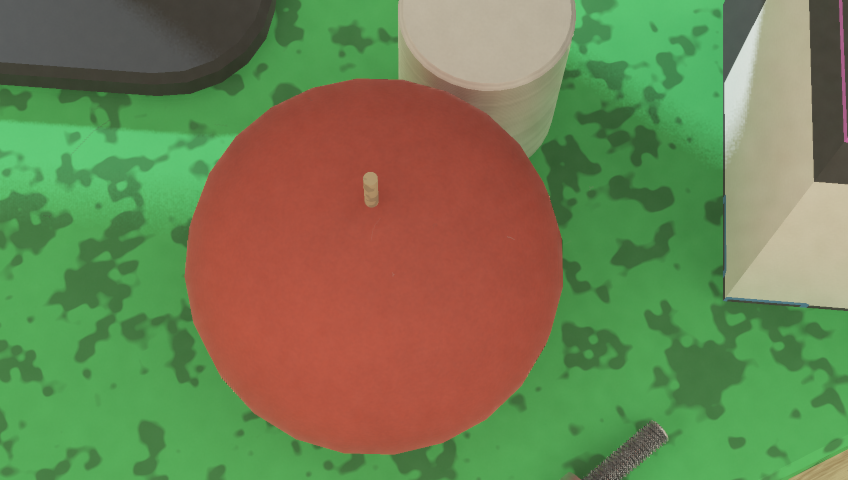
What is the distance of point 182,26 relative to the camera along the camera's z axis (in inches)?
12.28

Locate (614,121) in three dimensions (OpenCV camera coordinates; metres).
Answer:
(0.046, -0.029, 0.316)

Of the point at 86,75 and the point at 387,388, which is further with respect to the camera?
the point at 86,75

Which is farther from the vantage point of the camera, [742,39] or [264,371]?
[742,39]

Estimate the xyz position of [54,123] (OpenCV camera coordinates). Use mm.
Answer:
(-89, -28, 313)

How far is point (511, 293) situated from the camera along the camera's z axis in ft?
0.783

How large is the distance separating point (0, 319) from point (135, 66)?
0.218 feet

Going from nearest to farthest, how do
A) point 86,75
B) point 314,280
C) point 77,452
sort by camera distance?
1. point 314,280
2. point 77,452
3. point 86,75

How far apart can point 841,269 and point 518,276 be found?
0.079m

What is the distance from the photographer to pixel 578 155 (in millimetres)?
313

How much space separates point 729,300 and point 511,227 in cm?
8.2

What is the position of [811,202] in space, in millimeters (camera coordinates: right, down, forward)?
(72, -7, 243)

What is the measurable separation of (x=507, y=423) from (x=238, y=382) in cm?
6.9

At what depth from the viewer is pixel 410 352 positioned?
0.232m

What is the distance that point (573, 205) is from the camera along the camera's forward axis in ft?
1.011

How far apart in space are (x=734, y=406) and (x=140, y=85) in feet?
0.513

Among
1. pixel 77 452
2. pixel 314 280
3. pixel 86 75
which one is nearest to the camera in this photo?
pixel 314 280

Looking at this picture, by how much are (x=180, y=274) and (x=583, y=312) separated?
9.3cm

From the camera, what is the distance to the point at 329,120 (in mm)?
242

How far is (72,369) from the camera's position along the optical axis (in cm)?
29.2

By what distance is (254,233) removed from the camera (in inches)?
9.27

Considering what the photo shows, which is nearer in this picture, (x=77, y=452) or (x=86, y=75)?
(x=77, y=452)

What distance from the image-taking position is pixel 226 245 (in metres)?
0.239
